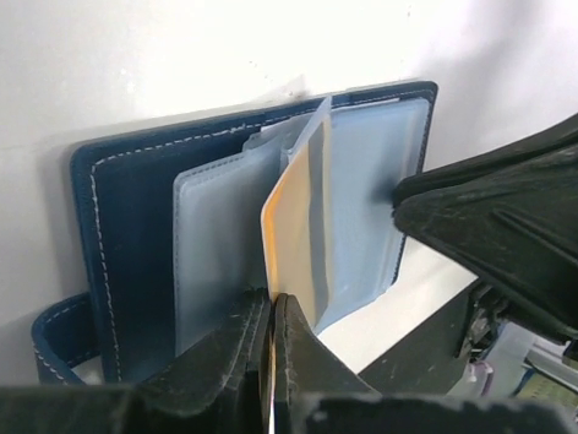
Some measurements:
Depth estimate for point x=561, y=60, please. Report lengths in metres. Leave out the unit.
0.326
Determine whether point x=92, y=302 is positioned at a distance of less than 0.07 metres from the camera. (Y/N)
N
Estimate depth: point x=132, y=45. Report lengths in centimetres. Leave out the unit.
11.3
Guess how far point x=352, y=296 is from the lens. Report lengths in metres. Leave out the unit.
0.217
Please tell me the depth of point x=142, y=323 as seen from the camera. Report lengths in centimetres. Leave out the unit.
13.5
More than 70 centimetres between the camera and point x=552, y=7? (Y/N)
N
